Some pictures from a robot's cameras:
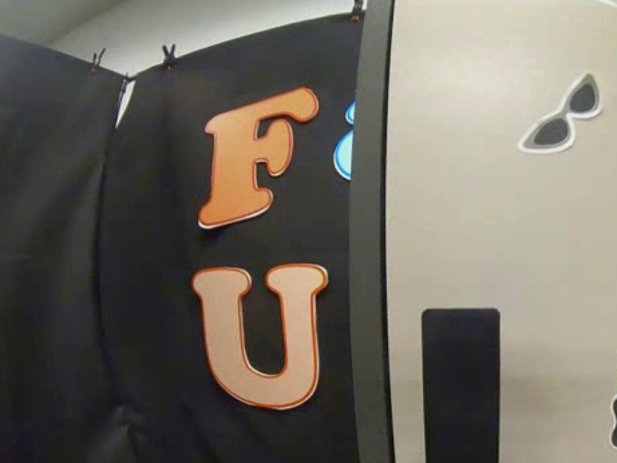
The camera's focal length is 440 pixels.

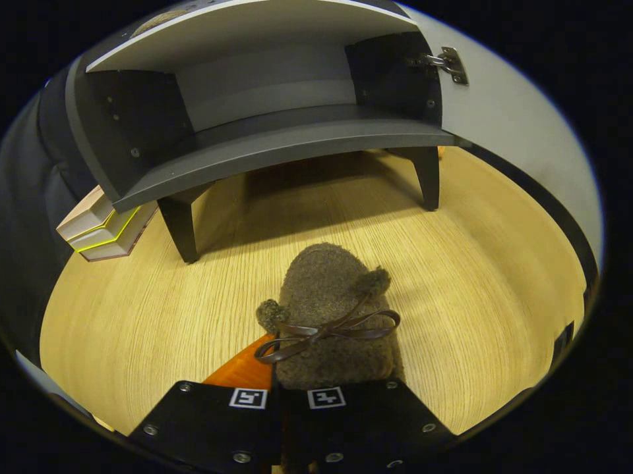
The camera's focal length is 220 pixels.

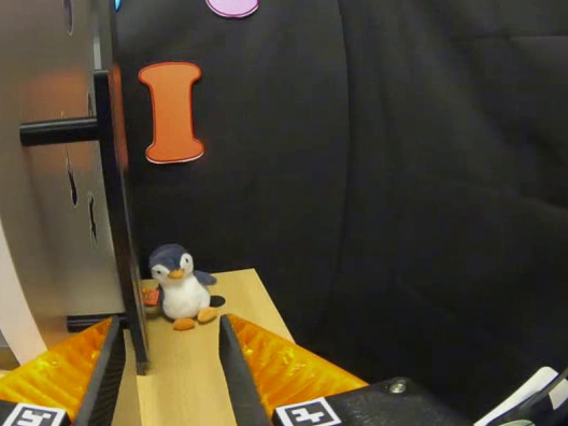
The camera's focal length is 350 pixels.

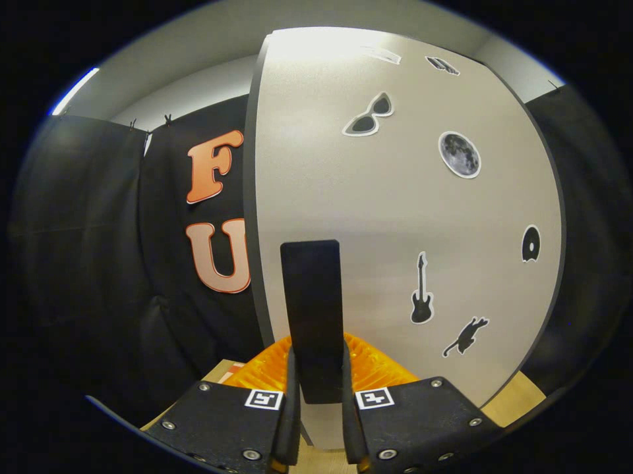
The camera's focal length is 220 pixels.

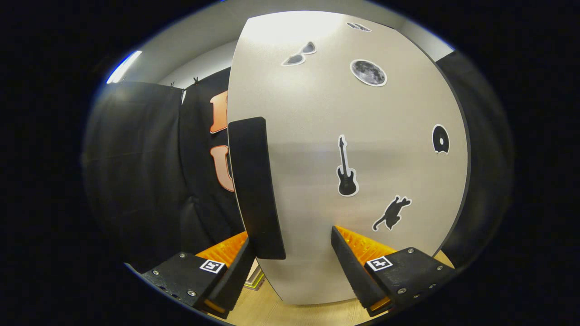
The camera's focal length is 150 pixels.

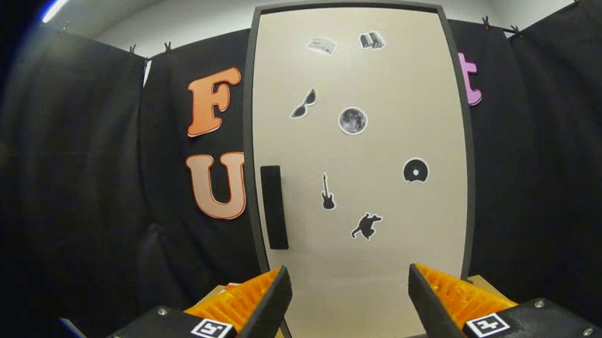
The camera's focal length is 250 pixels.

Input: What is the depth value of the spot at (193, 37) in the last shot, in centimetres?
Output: Depth: 100.4 cm.
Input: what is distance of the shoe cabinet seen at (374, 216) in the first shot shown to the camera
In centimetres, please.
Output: Approximately 19.1 cm.
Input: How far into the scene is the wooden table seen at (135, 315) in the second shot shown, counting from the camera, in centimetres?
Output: Estimated at 15.2 cm.
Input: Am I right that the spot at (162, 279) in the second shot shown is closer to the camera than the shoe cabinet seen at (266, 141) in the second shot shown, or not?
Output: No
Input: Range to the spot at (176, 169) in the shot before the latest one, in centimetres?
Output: It's 71.1 cm away.
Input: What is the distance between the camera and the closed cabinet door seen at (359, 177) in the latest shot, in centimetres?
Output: 31.7 cm from the camera.
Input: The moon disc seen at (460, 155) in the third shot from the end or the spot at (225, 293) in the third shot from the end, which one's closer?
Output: Pretty sure it's the moon disc seen at (460, 155) in the third shot from the end.
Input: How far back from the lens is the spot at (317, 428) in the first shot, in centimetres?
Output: It's roughly 71.4 cm from the lens.
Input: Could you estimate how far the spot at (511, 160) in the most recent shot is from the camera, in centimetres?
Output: That's 75.3 cm.
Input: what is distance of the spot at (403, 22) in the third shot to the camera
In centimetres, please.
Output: I'd say 71.9 cm.
